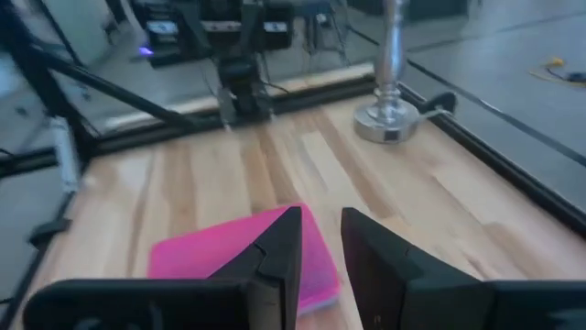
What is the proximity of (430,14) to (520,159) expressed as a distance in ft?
8.55

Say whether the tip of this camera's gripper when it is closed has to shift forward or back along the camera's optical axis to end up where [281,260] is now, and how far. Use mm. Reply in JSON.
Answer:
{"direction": "back", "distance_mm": 43}

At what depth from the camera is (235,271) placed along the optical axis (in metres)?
0.06

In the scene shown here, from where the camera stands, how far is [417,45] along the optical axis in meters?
3.27

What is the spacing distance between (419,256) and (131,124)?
79.1cm

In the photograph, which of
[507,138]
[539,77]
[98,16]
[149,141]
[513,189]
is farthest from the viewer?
[98,16]

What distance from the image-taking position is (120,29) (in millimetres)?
3670

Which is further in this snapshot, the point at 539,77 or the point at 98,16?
the point at 98,16

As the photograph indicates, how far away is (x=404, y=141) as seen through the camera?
1.892 ft

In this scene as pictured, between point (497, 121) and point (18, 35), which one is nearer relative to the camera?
point (18, 35)

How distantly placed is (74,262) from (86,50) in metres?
3.87

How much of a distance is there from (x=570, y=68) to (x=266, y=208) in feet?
10.48

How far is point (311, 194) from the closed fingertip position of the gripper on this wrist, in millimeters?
385

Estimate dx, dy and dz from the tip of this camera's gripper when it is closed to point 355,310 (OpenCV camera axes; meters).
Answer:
(0.059, 0.145, 0.231)

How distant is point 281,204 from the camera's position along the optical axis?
0.48m

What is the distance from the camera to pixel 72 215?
517mm

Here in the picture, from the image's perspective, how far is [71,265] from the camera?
17.07 inches

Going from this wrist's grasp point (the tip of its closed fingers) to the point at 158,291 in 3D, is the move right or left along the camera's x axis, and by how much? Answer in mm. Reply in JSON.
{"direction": "left", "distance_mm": 27}

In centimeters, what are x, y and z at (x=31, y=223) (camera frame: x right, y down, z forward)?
(-45.8, 9.6, 51.4)

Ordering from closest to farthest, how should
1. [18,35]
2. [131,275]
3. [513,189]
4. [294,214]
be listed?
[294,214]
[131,275]
[513,189]
[18,35]

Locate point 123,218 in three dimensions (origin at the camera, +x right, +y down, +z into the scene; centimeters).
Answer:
(-28.8, 8.5, 49.8)

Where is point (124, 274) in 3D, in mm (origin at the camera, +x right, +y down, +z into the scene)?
(-236, 148, 411)

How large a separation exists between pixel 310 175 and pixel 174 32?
0.30 metres

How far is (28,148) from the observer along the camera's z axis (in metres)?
0.67

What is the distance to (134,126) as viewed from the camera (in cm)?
71.1

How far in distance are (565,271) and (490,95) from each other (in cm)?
237.8

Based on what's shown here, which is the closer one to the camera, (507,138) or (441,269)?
(441,269)
